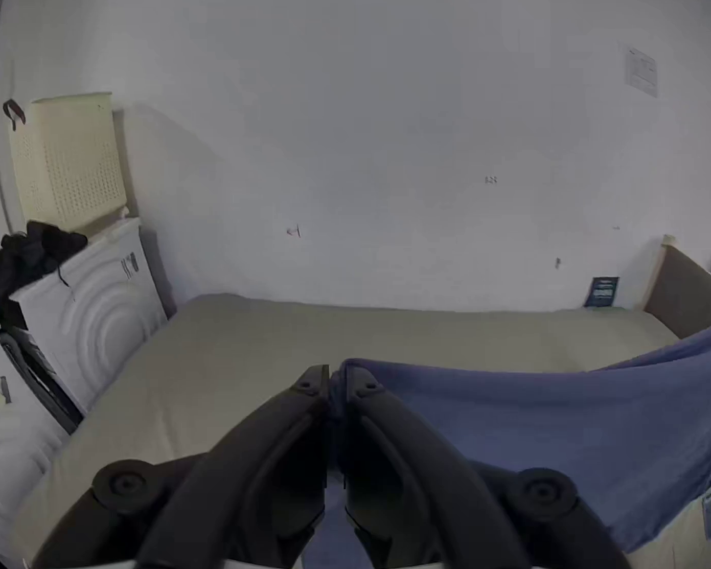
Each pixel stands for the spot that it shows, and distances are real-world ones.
How much distance lies between pixel (x=486, y=361) and pixel (x=491, y=302), point to point? Reply in plain English.
Answer:
Close to 12.1 in.
For this image, is the camera closer to pixel (x=491, y=302) or not, when compared with pixel (x=358, y=50)? Yes or no?
Answer:
no
Calculate the distance from pixel (x=155, y=82) to pixel (x=179, y=191). Reply in plain English.
Answer:
Approximately 17.0 in.
Where along the depth axis is pixel (x=155, y=82), counting from the camera? Reply in plain English.
Answer:
Estimated at 27.1 in.
10 in — is pixel (x=214, y=57) closer than that to the camera? Yes or no?
Answer:
no
What's the as-the-crow-flies distance from pixel (x=214, y=57) to pixel (x=427, y=100)? Reply in plain English.
Answer:
roughly 27.2 in
Need to know the nearer one: pixel (x=179, y=191) or pixel (x=427, y=100). Reply in plain English.
Answer:
The nearer one is pixel (x=427, y=100).
What depth does the camera see pixel (x=486, y=361) at? Reply in plain English.
Answer:
Approximately 31.2 in.
